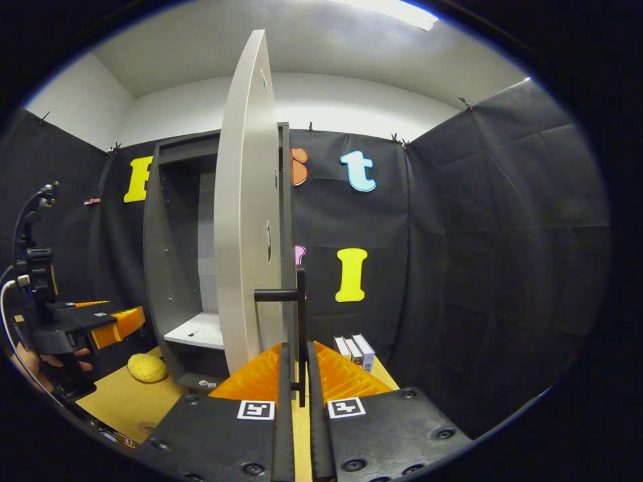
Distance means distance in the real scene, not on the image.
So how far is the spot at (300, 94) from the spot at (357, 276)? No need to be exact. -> 55 in
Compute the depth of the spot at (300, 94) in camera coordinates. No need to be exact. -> 45 in
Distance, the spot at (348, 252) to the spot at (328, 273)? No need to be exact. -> 6 in
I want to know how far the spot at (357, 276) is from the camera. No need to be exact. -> 44 in
